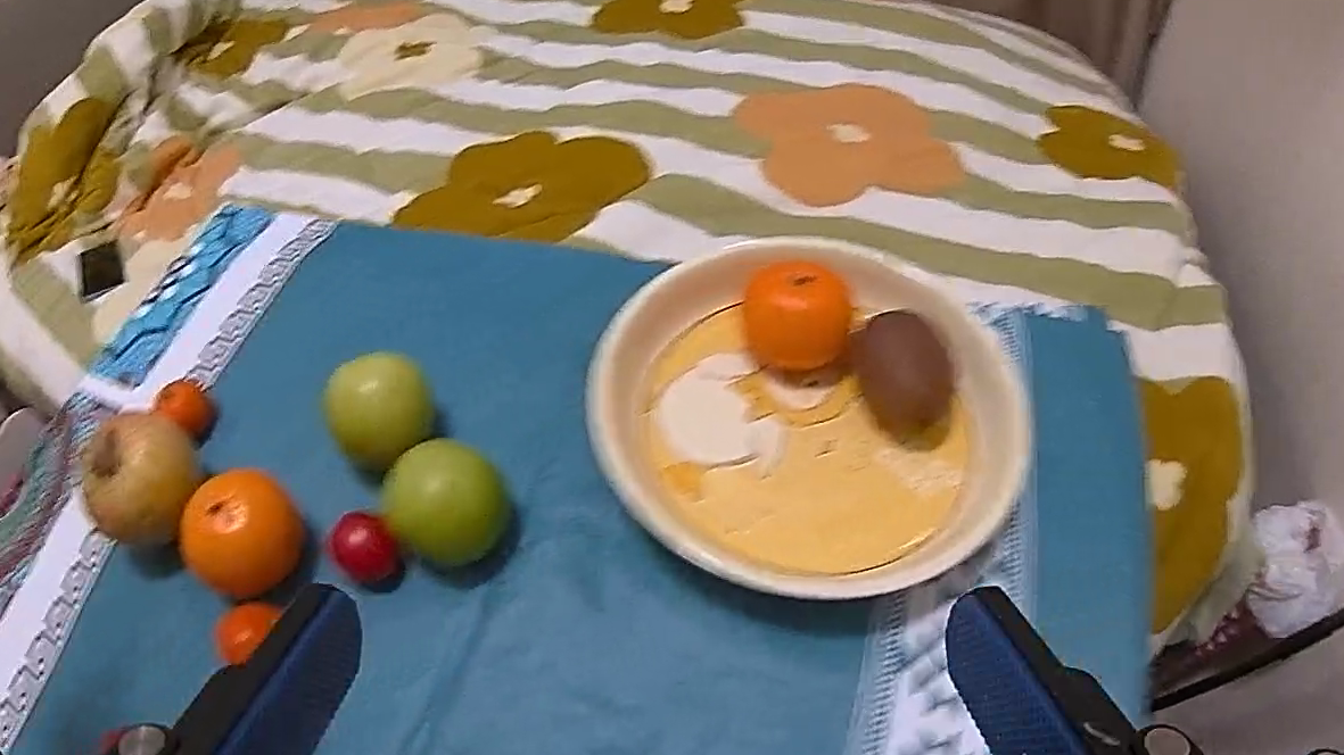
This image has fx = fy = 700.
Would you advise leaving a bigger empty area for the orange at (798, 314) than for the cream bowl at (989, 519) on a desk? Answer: no
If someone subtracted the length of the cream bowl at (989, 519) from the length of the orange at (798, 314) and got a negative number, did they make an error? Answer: no
